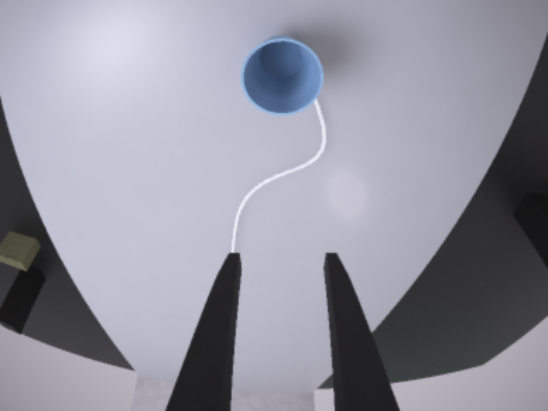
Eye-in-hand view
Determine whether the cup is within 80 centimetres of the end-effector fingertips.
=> yes
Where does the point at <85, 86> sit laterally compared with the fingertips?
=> left 29.9 centimetres
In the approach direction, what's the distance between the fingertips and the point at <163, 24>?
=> around 31.3 centimetres
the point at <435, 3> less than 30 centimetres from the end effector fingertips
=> no
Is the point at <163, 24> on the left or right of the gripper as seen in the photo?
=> left
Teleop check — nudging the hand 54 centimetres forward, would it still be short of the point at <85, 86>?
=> no
